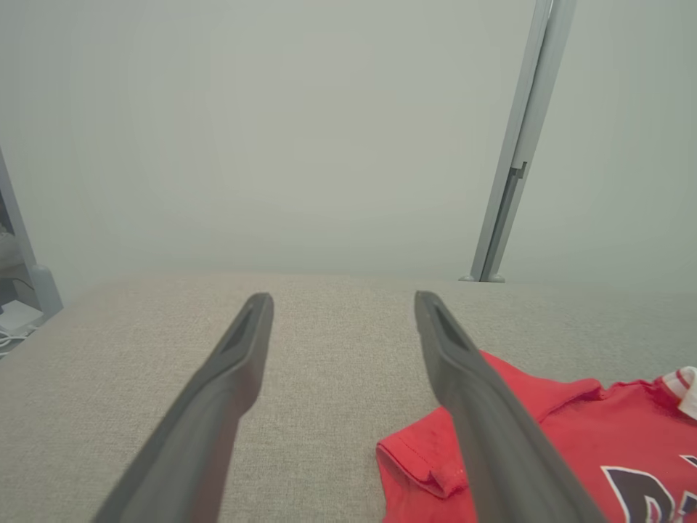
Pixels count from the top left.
Q: Work out how far point column 313, row 293 is from the camera's viewpoint. Answer in inches. Number only.
A: 17.9
Q: Work out how far the garment @ column 611, row 444 is from the camera's viewpoint. Answer in inches. Number only.
A: 8.5
Q: Work out how far point column 321, row 163 is from the camera's viewpoint. Answer in inches. Number only.
A: 27.8
Q: Work out how far point column 478, row 465 is from the camera's viewpoint. Answer in inches. Number only.
A: 2.5
Q: Work out how far point column 313, row 460 is from the camera's viewpoint. Answer in inches. Number only.
A: 9.4
